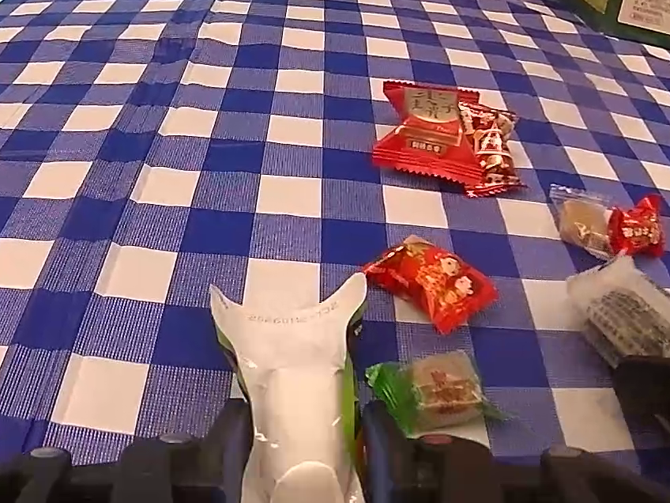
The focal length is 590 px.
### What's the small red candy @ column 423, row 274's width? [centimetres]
roughly 2.4 centimetres

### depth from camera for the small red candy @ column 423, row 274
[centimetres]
Maybe 20.6 centimetres.

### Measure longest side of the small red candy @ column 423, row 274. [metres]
0.039 metres, roughly.

